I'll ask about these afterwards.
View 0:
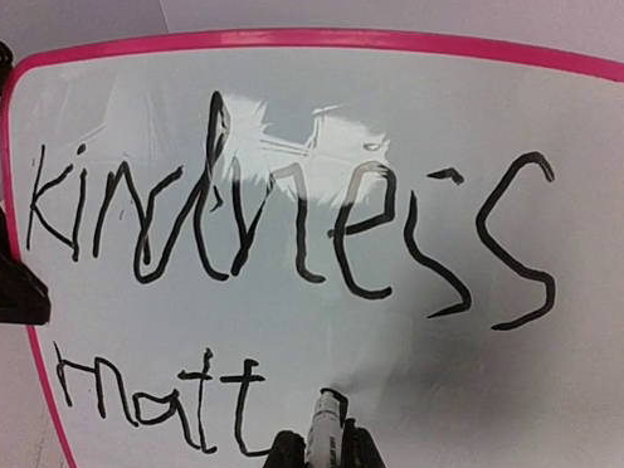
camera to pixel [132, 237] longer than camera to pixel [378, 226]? yes
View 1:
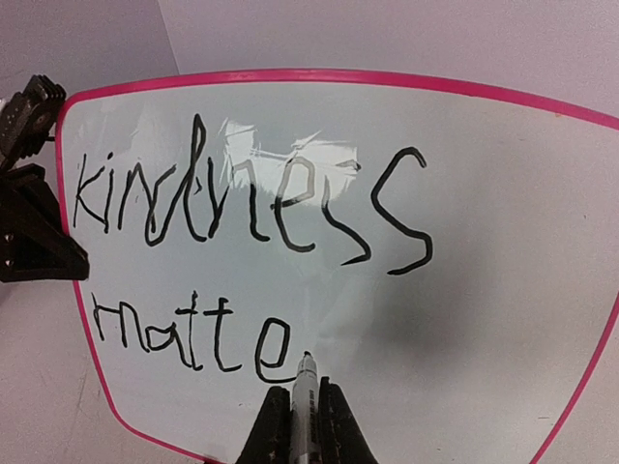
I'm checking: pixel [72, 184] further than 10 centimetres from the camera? yes
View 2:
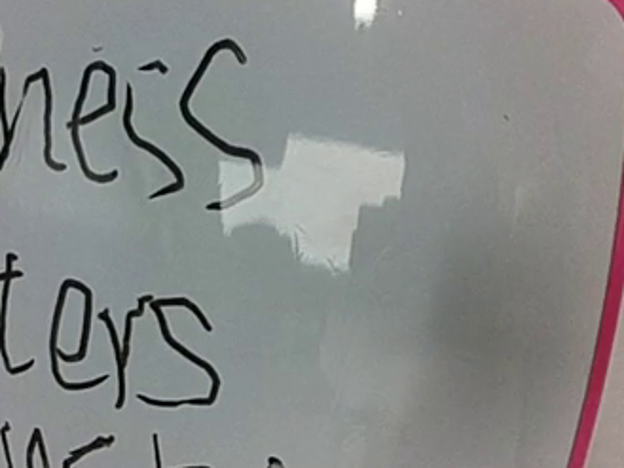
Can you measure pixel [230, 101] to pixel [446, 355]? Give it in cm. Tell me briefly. Approximately 11.3 centimetres.
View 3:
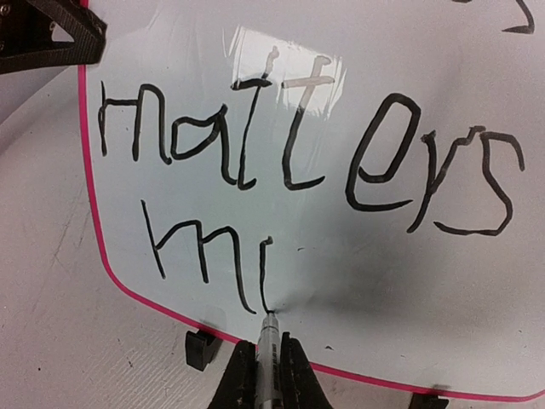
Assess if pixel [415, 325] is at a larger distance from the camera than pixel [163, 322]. no
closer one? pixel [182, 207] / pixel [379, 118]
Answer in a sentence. Pixel [379, 118] is nearer.
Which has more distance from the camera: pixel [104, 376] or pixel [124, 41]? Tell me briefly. Farther: pixel [104, 376]
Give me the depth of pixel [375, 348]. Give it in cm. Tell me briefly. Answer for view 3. 14.2 centimetres.
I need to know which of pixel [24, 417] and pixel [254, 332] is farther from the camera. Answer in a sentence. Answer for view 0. Pixel [24, 417], it's more distant.
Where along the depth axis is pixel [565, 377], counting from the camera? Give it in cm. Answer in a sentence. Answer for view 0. The depth is 12.9 centimetres.
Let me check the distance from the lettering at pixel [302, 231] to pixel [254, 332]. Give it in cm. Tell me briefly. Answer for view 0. Roughly 4.3 centimetres in a straight line.
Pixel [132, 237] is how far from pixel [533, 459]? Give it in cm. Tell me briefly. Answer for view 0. Roughly 17.9 centimetres.
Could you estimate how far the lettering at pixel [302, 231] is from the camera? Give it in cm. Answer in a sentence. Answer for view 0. It's roughly 13.8 centimetres from the lens.
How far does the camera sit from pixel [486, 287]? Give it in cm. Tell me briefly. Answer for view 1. 14.1 centimetres.
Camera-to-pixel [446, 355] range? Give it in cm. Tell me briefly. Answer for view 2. Close to 21.9 centimetres.
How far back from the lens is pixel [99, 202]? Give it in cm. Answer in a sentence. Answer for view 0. Its depth is about 15.5 centimetres.
